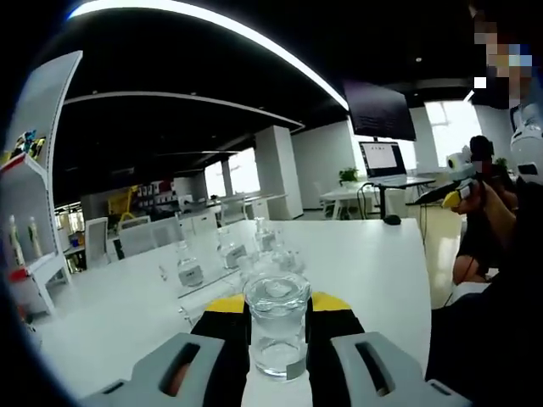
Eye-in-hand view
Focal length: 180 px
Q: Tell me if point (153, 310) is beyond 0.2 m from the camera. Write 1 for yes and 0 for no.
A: 1
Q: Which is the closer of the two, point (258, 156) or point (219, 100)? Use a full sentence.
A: Out of point (258, 156) and point (219, 100), closest to the camera is point (219, 100).
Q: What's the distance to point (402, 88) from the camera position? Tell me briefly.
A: Point (402, 88) sits 2.5 m from the camera.
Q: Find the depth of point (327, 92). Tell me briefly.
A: By my estimate, point (327, 92) is 2.8 m from the camera.
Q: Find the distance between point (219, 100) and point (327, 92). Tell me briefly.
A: Going straight from point (219, 100) to point (327, 92) covers 2.0 m.
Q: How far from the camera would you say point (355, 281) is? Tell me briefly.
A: Measured from the camera, point (355, 281) is 0.4 m away.
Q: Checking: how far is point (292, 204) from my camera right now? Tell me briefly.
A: The distance from the camera to point (292, 204) is 4.7 m.
